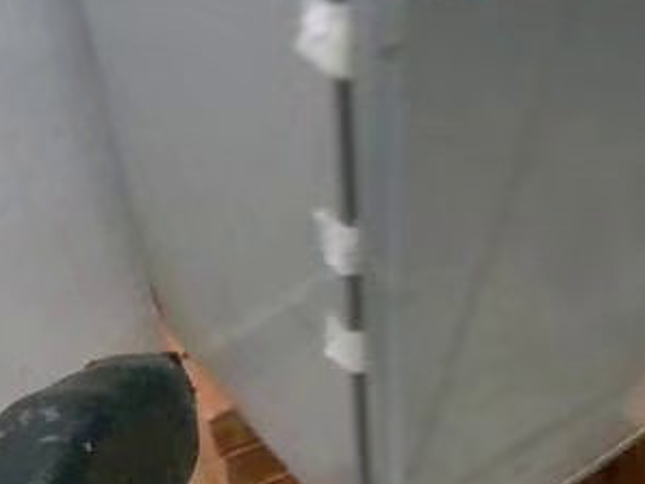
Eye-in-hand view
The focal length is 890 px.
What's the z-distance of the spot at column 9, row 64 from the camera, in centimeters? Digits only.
85.1

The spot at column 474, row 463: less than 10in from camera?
no

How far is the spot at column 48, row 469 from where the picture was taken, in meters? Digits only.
0.069

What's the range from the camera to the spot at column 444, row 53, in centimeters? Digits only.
42.4

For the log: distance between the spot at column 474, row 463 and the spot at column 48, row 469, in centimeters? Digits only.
59.4

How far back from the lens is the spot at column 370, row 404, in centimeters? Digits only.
56.6

